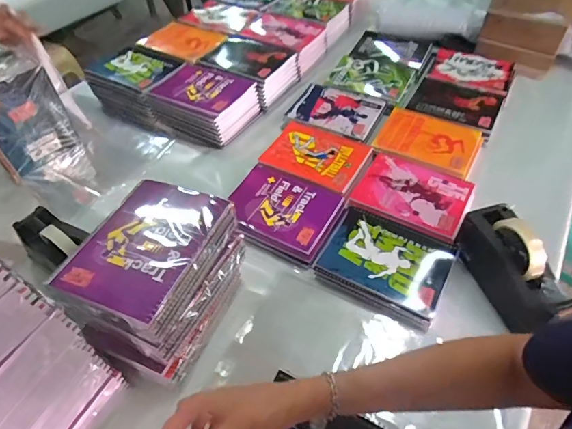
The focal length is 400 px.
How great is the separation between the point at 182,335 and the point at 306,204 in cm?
31.1

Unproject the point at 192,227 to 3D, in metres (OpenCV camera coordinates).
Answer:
(-0.119, 0.017, 0.513)

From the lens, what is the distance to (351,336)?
57.5 cm

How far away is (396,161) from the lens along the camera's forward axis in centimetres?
76.2

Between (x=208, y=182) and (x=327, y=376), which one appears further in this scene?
(x=208, y=182)

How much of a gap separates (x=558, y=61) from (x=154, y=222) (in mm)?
1051

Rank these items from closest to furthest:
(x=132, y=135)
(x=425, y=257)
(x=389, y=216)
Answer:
(x=425, y=257)
(x=389, y=216)
(x=132, y=135)

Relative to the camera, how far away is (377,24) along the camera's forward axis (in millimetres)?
1135

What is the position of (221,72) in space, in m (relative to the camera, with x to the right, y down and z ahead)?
(-0.140, -0.308, 0.871)

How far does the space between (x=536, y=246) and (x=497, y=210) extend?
0.08 meters

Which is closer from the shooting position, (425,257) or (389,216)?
(425,257)

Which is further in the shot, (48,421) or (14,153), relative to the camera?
(14,153)

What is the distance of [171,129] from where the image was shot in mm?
879

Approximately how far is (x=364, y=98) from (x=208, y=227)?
539 millimetres

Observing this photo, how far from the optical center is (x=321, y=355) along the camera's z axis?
57.2cm

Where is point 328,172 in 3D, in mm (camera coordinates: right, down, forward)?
(81, -80, 758)

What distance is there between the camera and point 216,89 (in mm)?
839

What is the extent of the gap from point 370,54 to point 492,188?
1.476 ft

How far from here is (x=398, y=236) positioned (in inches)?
25.76

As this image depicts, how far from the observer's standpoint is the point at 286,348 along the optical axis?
0.58m

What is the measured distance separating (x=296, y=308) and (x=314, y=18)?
0.77 metres

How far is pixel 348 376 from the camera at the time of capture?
1.187 ft

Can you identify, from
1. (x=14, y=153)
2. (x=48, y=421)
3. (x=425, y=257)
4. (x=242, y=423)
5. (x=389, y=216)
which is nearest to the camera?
(x=242, y=423)
